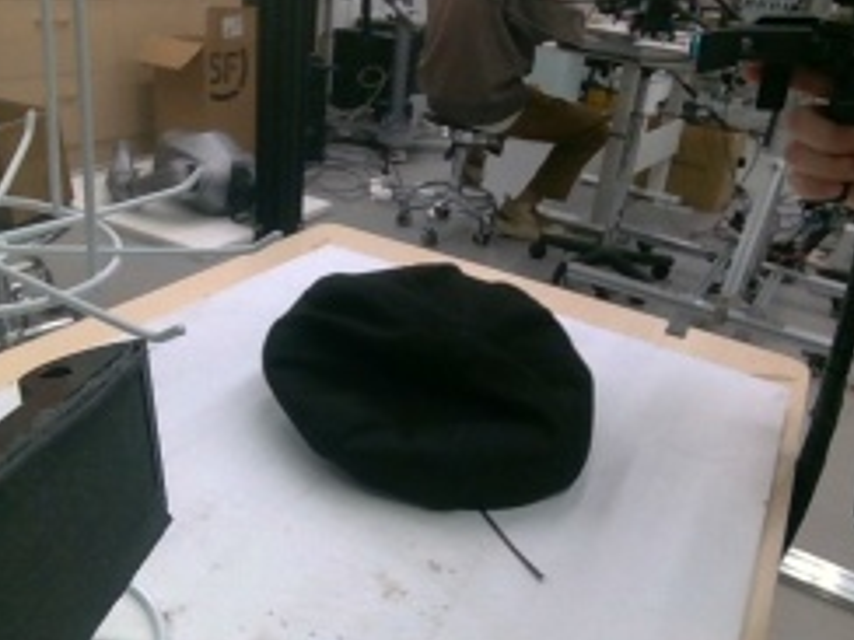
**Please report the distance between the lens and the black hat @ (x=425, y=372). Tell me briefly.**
About 0.505 metres.

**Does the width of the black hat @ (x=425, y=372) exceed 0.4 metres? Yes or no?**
No

